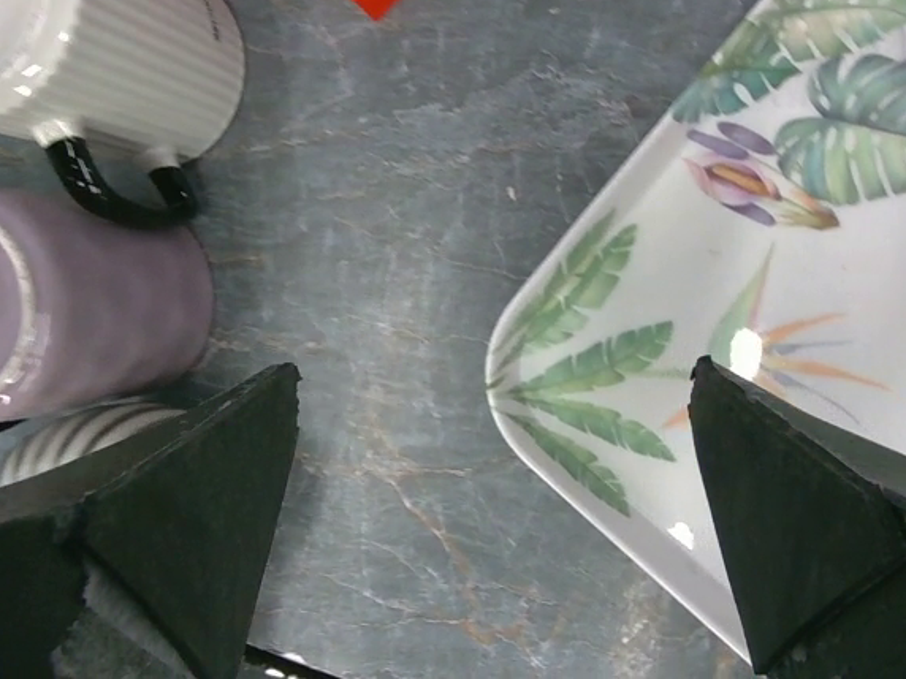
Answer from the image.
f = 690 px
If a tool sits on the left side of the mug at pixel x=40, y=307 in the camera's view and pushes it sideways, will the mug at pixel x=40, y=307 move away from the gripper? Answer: no
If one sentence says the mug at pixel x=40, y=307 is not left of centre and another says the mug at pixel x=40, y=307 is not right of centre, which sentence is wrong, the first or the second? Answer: the first
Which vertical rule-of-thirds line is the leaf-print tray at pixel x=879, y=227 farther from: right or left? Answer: left
